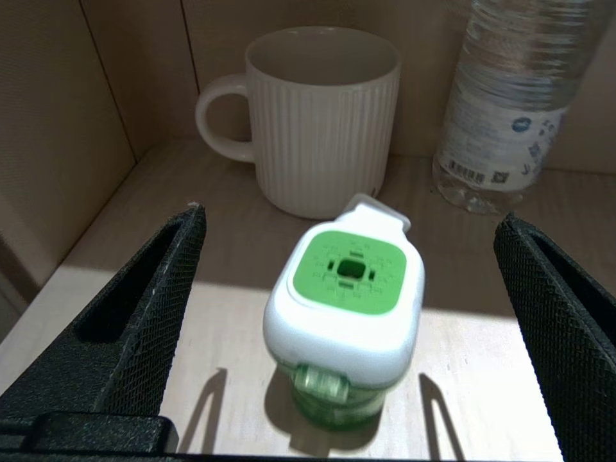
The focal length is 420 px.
What's farther from the viewpoint: the ribbed cream mug at 321,122 or the surface at 219,379? Answer: ribbed cream mug at 321,122
Taking the surface at 6,414 as the closer one, how much farther is the surface at 43,321 (centimetres)? A rough figure will do. Leave out the unit. Answer: 15
Which has the larger distance to the camera, the surface at 142,341 or the surface at 313,75? Answer: surface at 313,75
Can you tell how far the surface at 600,114 is from the camera (centimetres)? A rough figure will do. Leave out the unit. Answer: 29
